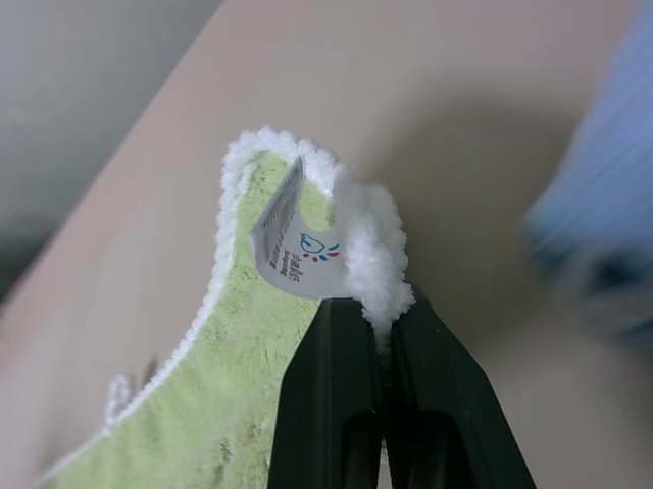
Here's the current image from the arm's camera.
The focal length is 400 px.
depth to the surface at <605, 126>: 9.9 centimeters
closer to camera (the surface at <573, 208> vs the surface at <370, 365>): The surface at <370, 365>
camera range to the surface at <153, 362>: 26.7 centimeters
the surface at <152, 457> depth (from camera): 22.2 centimeters
the surface at <153, 362> to the surface at <370, 365> straight line: 24.3 centimeters
distance camera to the surface at <406, 295>: 7.7 centimeters
